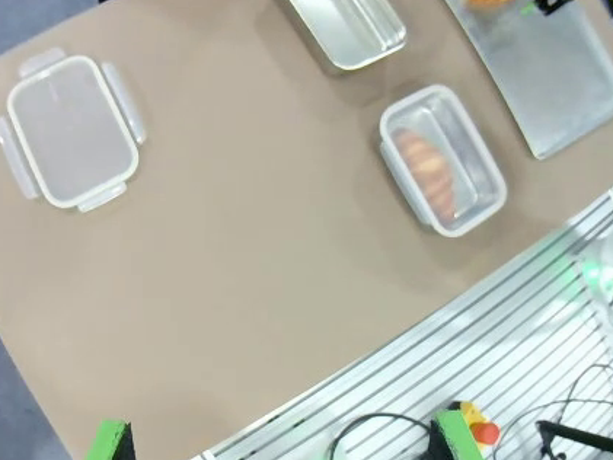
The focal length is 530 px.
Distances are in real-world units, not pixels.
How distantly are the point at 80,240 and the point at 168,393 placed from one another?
0.221m

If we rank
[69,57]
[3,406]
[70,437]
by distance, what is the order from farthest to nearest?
[3,406]
[69,57]
[70,437]

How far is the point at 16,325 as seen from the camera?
1.914 ft

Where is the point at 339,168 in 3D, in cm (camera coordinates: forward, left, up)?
(70.9, -4.5, 8.4)

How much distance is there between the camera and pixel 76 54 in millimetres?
634

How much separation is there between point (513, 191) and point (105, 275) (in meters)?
0.602

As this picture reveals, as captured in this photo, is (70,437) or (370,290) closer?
(70,437)

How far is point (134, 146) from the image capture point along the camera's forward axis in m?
0.637

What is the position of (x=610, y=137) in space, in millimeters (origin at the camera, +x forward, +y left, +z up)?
(853, -558, 181)

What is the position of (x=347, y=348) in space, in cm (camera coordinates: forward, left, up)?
(68.5, -5.5, -15.6)

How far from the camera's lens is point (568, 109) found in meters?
0.828

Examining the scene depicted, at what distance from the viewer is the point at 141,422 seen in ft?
1.997

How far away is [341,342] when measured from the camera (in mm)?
684

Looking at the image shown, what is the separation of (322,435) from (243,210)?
0.395 m

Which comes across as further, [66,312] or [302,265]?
[302,265]

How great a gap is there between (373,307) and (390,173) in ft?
0.611

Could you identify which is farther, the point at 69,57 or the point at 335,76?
the point at 335,76

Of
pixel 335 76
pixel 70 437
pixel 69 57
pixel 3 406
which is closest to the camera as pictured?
pixel 70 437

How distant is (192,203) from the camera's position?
2.148 ft

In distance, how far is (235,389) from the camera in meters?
0.642

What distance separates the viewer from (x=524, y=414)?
90.6 centimetres

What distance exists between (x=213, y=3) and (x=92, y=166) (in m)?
0.282

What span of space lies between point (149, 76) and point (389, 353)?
0.564 meters
